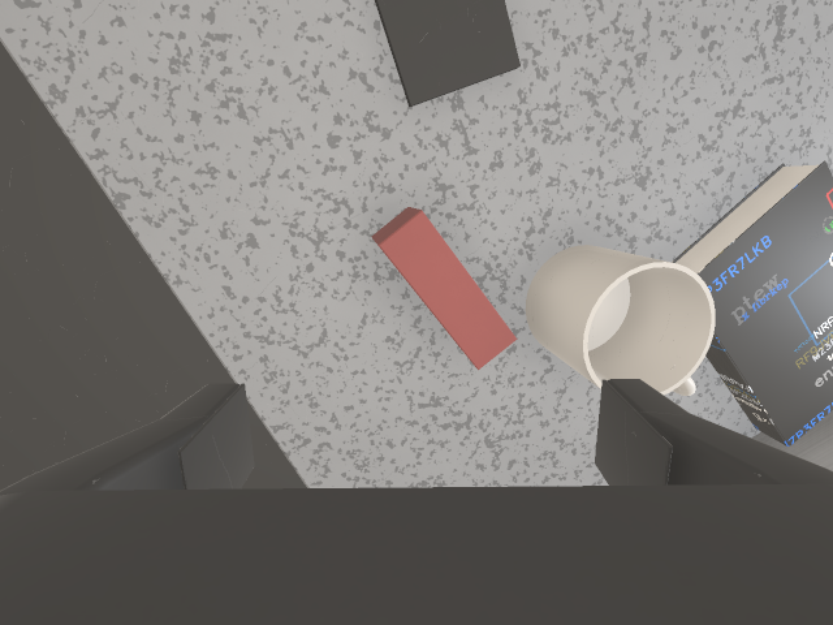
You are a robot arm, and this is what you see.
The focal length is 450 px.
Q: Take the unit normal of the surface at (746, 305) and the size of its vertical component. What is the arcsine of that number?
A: roughly 90°
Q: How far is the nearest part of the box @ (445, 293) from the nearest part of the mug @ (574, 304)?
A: roughly 2.7 centimetres
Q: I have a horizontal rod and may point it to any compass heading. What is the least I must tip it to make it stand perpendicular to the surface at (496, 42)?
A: roughly 90°
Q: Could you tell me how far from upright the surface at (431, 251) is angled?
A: roughly 90°
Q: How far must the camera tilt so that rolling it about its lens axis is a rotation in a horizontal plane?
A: roughly 18°
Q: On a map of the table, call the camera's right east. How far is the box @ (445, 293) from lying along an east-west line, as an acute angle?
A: roughly 52°
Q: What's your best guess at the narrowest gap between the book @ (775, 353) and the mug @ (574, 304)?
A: roughly 1.9 centimetres
